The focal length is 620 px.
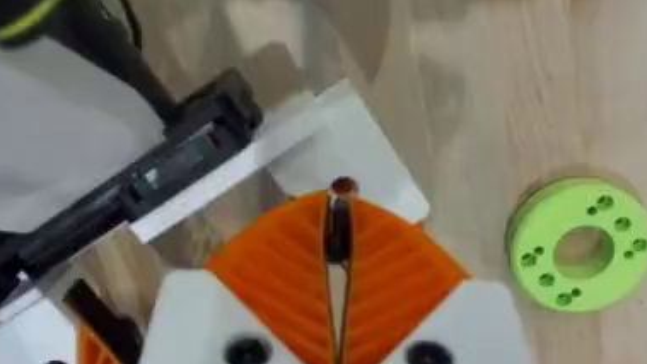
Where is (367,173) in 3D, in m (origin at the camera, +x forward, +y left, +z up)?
(0.220, -0.016, 0.003)

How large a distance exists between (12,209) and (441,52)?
26.5 cm

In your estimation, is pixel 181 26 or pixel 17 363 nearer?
pixel 17 363

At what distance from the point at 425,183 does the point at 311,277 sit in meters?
0.24

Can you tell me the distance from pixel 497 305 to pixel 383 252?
3.4 cm

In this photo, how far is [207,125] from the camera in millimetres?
195

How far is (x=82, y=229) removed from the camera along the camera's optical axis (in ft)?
0.68

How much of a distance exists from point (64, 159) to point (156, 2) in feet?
0.71

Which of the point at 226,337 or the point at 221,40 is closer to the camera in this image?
the point at 226,337

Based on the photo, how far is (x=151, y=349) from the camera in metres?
0.14

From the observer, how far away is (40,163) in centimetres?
16.9

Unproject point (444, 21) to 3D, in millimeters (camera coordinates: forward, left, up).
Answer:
(368, -71, 94)

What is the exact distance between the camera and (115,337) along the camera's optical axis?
0.25 m

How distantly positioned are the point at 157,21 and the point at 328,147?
0.666 feet

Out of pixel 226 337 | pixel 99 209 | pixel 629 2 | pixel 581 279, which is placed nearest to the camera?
pixel 226 337

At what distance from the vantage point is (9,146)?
0.15 metres

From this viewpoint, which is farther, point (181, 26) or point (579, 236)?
point (579, 236)

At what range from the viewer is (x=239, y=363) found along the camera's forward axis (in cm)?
13.7

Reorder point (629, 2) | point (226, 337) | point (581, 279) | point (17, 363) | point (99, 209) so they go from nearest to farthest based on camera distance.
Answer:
1. point (226, 337)
2. point (99, 209)
3. point (17, 363)
4. point (629, 2)
5. point (581, 279)

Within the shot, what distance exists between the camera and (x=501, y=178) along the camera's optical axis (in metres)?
0.40

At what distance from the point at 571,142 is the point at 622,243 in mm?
71

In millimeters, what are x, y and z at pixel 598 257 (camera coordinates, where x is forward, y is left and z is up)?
(408, -179, -49)

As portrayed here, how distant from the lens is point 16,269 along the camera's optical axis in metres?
0.21
